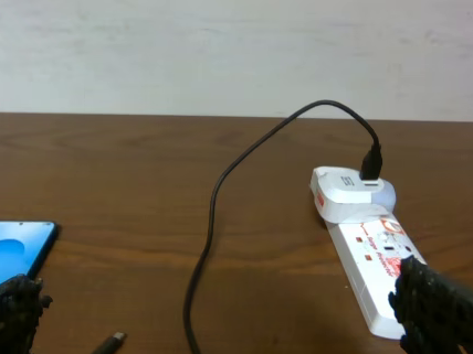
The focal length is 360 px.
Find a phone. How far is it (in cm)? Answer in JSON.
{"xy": [6, 251], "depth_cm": 32.3}
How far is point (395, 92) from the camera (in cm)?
57.4
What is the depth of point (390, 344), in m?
0.257
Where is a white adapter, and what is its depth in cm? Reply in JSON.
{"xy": [355, 202], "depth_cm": 32.5}
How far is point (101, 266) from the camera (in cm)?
32.2
